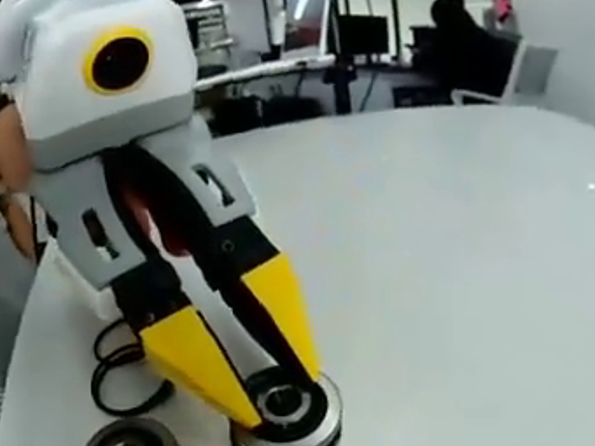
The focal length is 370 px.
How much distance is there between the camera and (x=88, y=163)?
0.444ft

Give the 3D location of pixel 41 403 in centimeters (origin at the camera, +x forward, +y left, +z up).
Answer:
(14.1, 13.4, -8.8)

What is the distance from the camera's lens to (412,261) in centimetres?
23.0

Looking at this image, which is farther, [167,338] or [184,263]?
[184,263]

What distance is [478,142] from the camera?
0.50 metres

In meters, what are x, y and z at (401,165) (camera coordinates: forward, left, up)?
(0.402, -0.116, 0.067)

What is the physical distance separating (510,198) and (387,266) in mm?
179

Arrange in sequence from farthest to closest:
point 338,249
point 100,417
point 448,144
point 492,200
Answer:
point 448,144
point 492,200
point 338,249
point 100,417

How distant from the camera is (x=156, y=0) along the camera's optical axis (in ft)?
0.38

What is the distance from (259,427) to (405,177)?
309mm

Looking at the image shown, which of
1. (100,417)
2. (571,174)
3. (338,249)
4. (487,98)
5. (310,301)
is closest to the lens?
(100,417)

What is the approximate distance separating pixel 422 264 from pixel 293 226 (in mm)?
106

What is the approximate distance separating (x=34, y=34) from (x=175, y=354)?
0.13 m

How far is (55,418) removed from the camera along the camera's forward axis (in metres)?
0.13

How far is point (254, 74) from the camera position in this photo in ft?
2.01

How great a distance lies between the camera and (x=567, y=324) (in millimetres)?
162

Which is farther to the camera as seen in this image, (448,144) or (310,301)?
(448,144)

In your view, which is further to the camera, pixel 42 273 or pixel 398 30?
pixel 398 30

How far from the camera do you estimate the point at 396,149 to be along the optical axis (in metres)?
0.46

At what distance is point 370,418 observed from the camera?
131 millimetres

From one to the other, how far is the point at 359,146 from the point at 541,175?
23.9 cm

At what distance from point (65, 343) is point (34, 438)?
0.226 feet

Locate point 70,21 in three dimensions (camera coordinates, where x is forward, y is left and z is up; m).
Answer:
(0.096, 0.076, 0.073)
